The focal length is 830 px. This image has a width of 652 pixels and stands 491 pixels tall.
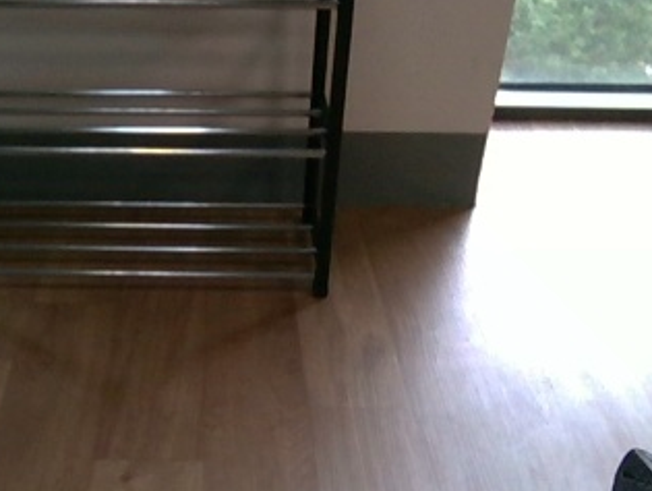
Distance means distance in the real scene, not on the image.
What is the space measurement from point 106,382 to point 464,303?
0.46 m

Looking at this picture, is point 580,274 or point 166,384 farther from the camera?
point 580,274

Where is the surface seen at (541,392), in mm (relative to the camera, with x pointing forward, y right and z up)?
(923, 229, -159)

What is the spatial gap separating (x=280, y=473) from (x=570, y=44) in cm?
110.4

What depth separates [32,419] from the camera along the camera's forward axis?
81.0cm

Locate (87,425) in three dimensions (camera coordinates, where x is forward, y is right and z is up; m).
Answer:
(0.812, -0.243, -0.184)

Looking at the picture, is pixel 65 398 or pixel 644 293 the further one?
pixel 644 293

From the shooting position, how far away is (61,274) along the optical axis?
1.03 metres

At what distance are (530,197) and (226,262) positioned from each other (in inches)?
20.22

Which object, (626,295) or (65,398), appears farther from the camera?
(626,295)

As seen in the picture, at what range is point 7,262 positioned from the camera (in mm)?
1068

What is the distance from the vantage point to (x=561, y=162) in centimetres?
147.7

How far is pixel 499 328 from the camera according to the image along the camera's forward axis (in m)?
1.02

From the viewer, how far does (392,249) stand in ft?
3.86

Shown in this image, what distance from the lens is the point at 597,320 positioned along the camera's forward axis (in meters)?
1.06

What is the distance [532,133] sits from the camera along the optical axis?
5.206ft

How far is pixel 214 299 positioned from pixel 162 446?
0.27 metres

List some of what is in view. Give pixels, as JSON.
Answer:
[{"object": "shoe rack", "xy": [123, 129]}]
